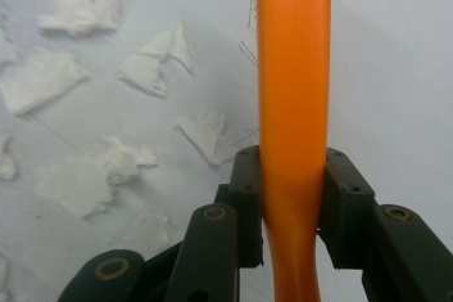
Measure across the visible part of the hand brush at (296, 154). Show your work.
Real span: about 2.1 cm
Endpoints: (259, 154), (325, 154)
Span in pixels = 325 - 259 = 66 px
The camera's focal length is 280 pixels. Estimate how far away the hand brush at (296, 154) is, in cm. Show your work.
Depth = focal length * real span / span in pixels = 280 * 2.1 / 66 = 8.9 cm
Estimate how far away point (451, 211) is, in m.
0.205
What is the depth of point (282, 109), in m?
0.083
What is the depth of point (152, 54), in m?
0.208
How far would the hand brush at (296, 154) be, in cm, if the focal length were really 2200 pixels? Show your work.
Depth = focal length * real span / span in pixels = 2200 * 2.1 / 66 = 70.0 cm
